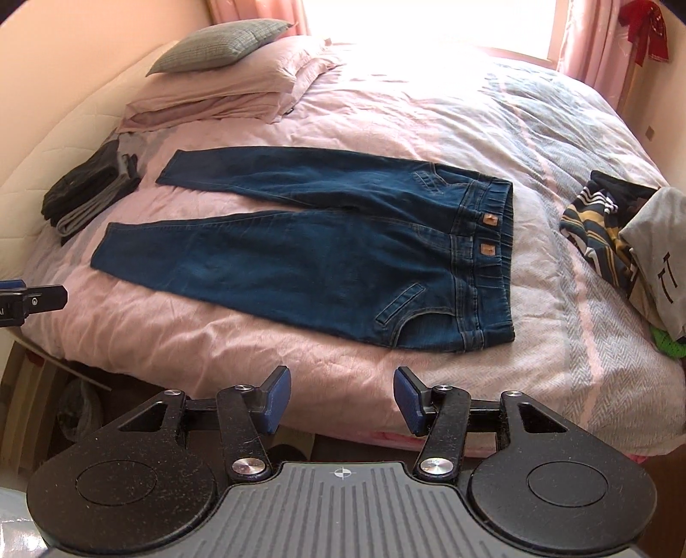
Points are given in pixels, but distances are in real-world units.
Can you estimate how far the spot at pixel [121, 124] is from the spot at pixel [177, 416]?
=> 1.394 meters
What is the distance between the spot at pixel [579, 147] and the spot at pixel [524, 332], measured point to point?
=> 0.672 meters
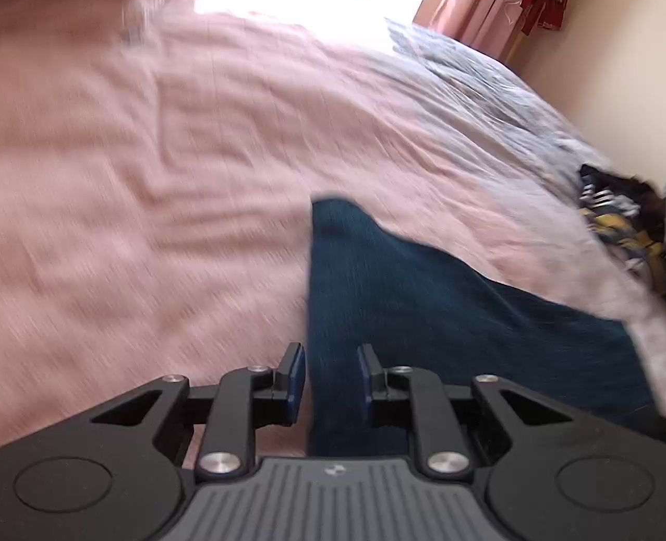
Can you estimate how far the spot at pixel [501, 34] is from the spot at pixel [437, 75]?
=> 1.326 meters
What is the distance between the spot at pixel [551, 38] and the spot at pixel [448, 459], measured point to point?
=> 2.388 meters
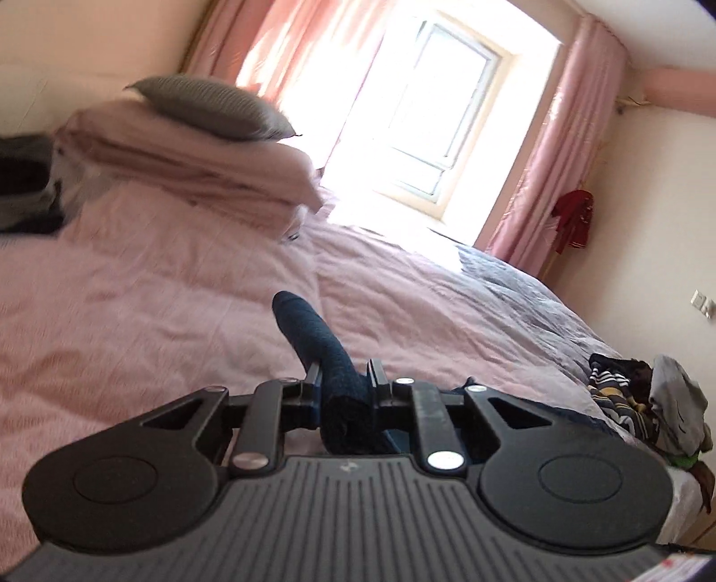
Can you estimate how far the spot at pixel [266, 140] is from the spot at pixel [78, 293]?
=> 0.615 meters
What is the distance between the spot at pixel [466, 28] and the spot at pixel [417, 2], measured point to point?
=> 0.501 meters
